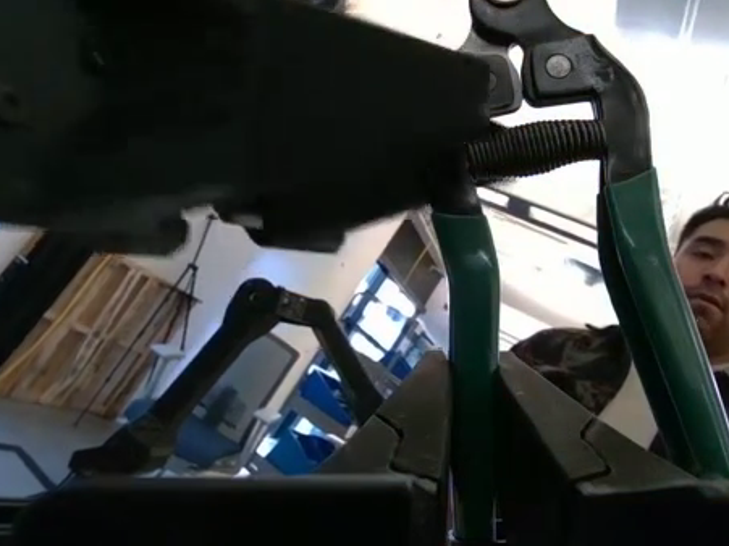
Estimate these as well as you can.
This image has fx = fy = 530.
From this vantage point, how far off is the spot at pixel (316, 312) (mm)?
730 mm
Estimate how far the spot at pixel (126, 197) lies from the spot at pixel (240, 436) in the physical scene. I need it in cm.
295.7 cm
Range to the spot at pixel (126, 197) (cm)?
8.5 cm
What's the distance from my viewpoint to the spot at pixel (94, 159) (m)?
0.087 m
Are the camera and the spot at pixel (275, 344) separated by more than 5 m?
no
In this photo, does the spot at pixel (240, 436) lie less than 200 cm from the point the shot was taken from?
no
